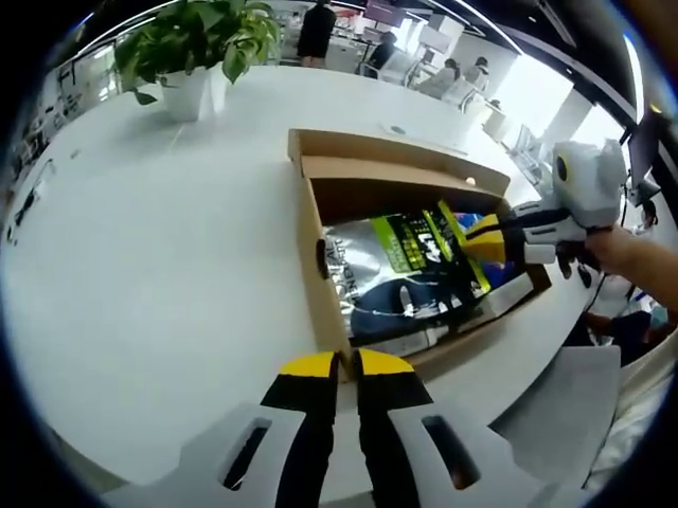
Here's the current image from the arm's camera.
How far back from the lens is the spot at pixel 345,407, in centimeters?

about 16.7 centimeters

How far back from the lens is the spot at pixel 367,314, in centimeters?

about 17.0 centimeters

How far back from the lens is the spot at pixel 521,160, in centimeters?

about 211.2 centimeters

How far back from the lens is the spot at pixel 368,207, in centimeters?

about 22.2 centimeters

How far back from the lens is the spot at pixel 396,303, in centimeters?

about 17.7 centimeters

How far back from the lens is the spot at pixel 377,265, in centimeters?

about 19.5 centimeters

